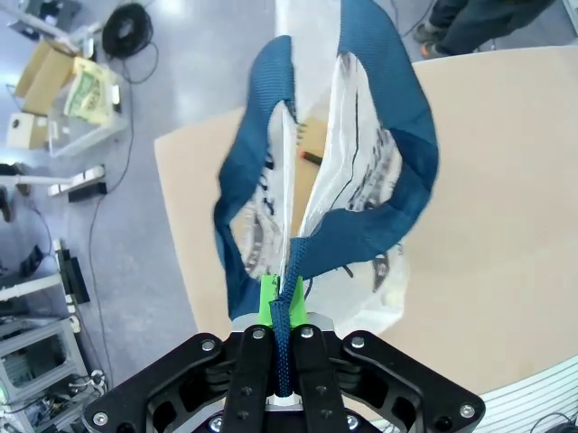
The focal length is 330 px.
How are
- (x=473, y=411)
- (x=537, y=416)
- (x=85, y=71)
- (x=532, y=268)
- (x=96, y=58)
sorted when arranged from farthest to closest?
(x=96, y=58) > (x=85, y=71) > (x=537, y=416) > (x=532, y=268) > (x=473, y=411)

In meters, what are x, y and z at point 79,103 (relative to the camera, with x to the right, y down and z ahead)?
(-0.984, -0.556, 1.256)

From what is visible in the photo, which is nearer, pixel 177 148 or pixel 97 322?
pixel 177 148

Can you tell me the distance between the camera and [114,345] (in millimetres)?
1704

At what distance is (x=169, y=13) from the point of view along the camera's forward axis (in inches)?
57.87

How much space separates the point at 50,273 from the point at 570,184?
2.568 m

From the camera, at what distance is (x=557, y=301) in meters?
0.436

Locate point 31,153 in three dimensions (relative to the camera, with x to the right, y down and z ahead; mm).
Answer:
(-1816, -474, 1767)

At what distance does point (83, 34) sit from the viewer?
147.5 cm

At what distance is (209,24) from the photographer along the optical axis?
142.6cm

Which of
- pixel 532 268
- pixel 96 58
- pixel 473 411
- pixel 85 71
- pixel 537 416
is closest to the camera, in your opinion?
pixel 473 411

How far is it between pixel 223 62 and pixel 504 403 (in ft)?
5.574

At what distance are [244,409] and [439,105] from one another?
51.3 cm

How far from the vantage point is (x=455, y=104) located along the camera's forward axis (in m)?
0.453

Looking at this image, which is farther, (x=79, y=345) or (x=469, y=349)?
(x=79, y=345)

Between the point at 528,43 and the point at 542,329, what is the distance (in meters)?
1.390

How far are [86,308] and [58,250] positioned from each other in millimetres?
408

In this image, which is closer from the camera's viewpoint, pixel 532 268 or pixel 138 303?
pixel 532 268

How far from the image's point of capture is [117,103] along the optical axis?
1471mm

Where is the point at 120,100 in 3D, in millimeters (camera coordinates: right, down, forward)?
(-901, -646, 1516)

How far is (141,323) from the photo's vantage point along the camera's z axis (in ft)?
5.371

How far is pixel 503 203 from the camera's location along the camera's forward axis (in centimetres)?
45.0

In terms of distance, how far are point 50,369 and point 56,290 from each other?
54.5 cm
